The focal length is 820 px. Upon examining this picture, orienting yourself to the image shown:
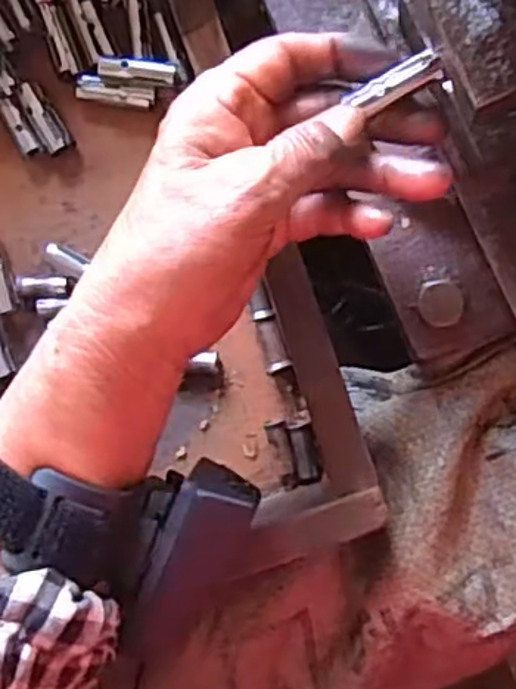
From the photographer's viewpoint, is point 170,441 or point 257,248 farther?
point 170,441

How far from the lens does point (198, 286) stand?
0.271 meters

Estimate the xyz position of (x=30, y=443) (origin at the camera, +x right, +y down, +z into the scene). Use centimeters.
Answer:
(-7.6, 3.2, 27.8)

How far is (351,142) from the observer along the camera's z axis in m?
0.285

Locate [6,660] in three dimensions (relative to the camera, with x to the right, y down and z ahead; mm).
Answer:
(-78, 97, 269)

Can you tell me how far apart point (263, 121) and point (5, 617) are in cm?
18.5

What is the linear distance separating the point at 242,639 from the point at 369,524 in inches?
3.86

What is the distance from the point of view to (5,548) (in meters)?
0.280

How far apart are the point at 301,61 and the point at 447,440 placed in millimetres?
174

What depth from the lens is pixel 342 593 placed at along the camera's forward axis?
39.2 centimetres

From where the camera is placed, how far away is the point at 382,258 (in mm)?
356

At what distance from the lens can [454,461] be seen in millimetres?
365

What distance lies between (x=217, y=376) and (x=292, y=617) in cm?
11.5

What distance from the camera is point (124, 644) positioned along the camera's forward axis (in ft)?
1.032

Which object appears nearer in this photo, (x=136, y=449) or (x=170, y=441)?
(x=136, y=449)

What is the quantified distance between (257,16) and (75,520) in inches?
9.32

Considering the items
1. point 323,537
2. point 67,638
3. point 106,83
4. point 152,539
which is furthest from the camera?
point 106,83

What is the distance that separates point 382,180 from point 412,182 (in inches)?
0.45

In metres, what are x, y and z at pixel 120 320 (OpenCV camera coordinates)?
(-0.045, -0.008, 0.272)

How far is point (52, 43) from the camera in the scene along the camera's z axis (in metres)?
0.385

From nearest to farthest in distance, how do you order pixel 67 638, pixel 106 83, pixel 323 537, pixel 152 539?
pixel 67 638 < pixel 152 539 < pixel 323 537 < pixel 106 83

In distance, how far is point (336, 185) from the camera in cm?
30.1
